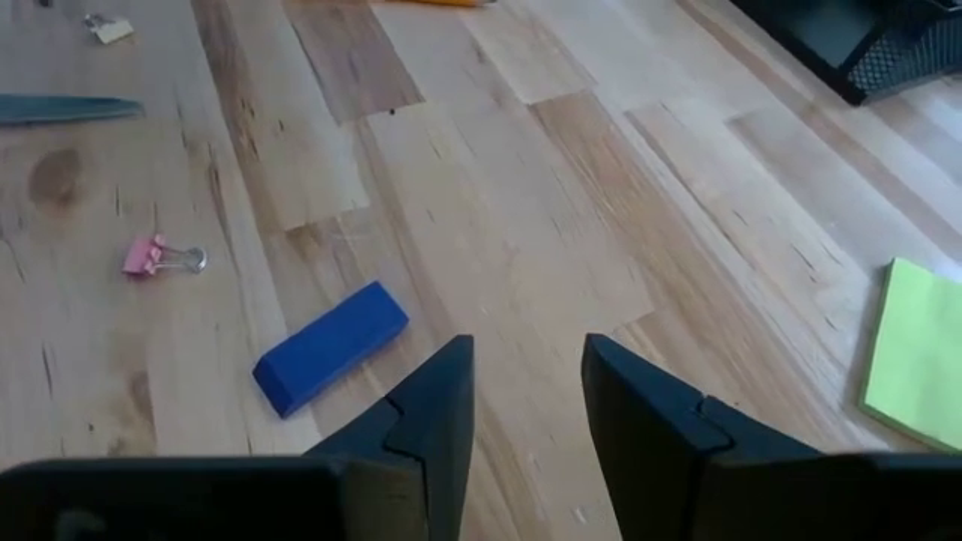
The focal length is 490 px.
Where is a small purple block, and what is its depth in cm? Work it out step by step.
Pixel: (331, 349)
Edges: (264, 393), (396, 301)
Span in the image = sqrt((396 - 264)^2 + (393 - 301)^2) = 161 px
Physical span ≈ 5.0 cm
Distance from the camera = focal length * physical span / span in the image = 490 * 5.0 / 161 = 15.2 cm
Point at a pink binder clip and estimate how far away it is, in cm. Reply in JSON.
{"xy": [163, 256], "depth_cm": 17.7}
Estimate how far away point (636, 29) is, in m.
0.281
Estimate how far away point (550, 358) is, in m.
0.171
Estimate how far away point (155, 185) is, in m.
0.193
